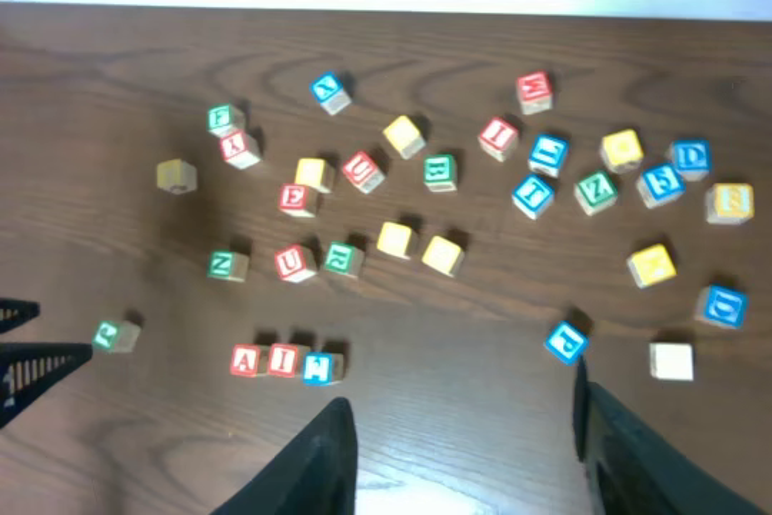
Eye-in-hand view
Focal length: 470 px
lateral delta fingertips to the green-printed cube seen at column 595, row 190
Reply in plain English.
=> For the green-printed cube seen at column 595, row 190: 14 cm to the right.
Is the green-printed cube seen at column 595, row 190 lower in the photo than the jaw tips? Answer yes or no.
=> No.
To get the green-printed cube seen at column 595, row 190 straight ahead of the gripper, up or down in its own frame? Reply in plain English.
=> To aim directly at the green-printed cube seen at column 595, row 190, the end effector must shift, in its own frame, down.
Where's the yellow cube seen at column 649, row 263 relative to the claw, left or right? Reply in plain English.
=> Right, as far as I can tell.
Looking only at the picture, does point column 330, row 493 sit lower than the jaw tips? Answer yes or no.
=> Yes.
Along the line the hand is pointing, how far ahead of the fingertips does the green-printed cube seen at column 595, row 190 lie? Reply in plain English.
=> Roughly 37 cm ahead of the tips.
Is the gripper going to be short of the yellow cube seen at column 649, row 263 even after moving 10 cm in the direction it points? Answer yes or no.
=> yes
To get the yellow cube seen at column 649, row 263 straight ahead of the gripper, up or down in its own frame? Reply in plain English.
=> In gripper coordinates, the vertical direction toward the yellow cube seen at column 649, row 263 is down.
